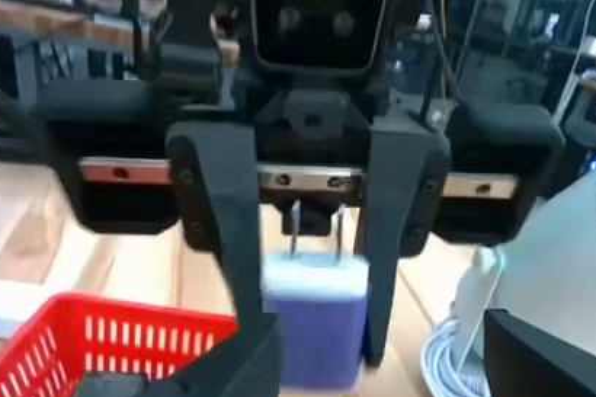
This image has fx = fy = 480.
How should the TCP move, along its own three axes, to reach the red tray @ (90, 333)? In the gripper's own frame, the offset from the fingertips to the red tray @ (90, 333) is 6 in to the left, 3 in down and 6 in forward.
